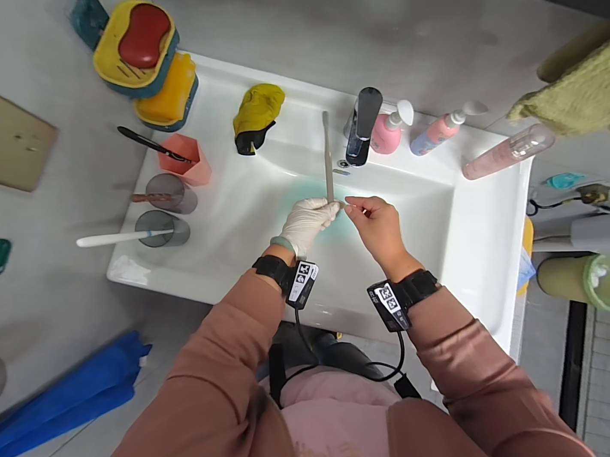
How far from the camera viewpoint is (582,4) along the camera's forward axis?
0.193m

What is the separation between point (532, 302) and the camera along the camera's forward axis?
1354 millimetres

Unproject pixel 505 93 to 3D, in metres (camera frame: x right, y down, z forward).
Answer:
(0.384, -0.258, 0.497)

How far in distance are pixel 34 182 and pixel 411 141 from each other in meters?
0.634

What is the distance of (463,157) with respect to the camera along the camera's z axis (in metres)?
0.590

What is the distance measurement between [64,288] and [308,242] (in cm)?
38.4

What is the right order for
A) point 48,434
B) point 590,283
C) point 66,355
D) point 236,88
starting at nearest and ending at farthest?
point 48,434 → point 66,355 → point 236,88 → point 590,283

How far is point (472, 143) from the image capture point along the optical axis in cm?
56.8

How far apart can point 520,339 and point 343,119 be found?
1540 mm

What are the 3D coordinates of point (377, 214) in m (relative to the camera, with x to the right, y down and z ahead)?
(0.111, -0.022, 0.398)

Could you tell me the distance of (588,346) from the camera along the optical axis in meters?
1.370

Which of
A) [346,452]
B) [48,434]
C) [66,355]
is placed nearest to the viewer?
[346,452]

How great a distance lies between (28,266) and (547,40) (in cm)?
83.7

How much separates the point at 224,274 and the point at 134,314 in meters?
0.258

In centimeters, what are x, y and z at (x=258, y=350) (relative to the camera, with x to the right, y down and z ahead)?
(-6.3, 16.6, 35.2)

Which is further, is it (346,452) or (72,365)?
(72,365)

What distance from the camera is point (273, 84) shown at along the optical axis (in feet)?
1.788

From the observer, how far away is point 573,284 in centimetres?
129.8

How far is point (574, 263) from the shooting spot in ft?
4.142

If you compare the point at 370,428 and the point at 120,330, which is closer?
the point at 370,428

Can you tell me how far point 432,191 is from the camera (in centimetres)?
56.4

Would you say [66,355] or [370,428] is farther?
[66,355]

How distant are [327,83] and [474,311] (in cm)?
59.2
